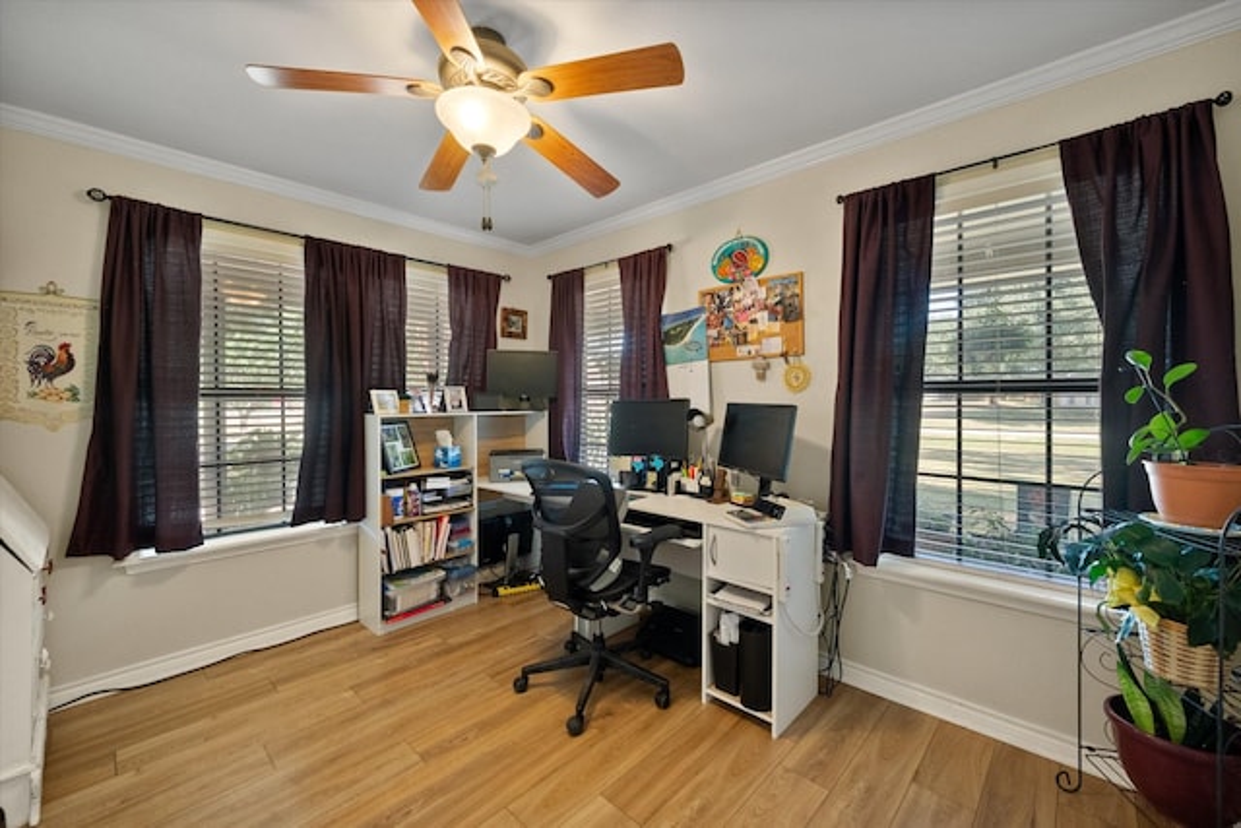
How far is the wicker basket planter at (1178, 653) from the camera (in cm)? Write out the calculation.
Endpoints: (1143, 661), (1221, 661)
True span ≈ 20.7 cm
Span in pixels = 1221 - 1143 = 78 px
Focal length ≈ 490 px
Depth = focal length × true span / span in pixels = 490 × 20.7 / 78 = 130.0 cm
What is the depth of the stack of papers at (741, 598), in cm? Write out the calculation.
Endpoints: (713, 590), (770, 607)
True span ≈ 26.2 cm
Span in pixels = √((770 - 713)² + (607 - 590)²) = 59 px
Depth = focal length × true span / span in pixels = 490 × 26.2 / 59 = 217.6 cm
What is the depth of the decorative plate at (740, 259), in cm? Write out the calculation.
Endpoints: (710, 259), (769, 259)
True span ≈ 33.3 cm
Span in pixels = 769 - 710 = 59 px
Depth = focal length × true span / span in pixels = 490 × 33.3 / 59 = 276.6 cm
